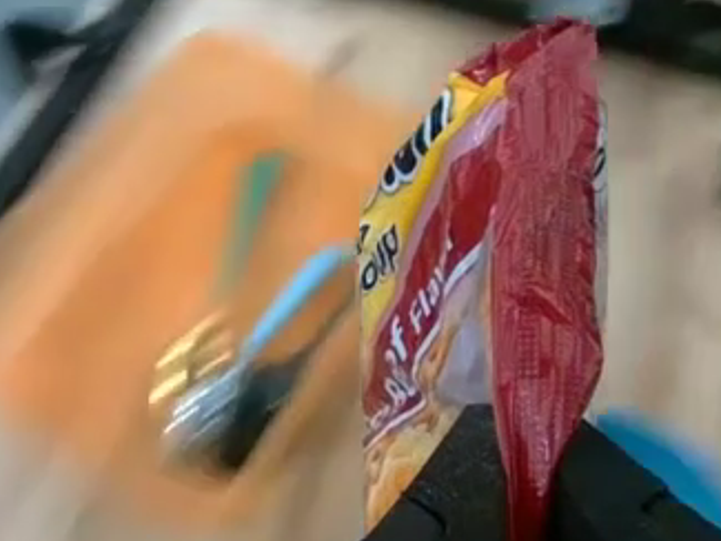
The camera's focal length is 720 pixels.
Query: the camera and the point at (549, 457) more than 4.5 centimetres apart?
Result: Yes
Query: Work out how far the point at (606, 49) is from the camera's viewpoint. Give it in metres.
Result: 0.543
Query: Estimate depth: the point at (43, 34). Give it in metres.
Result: 0.509
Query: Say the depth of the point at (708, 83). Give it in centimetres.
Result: 52.5
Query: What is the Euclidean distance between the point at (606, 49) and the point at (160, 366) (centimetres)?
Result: 39.6
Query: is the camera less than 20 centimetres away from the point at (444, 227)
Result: Yes
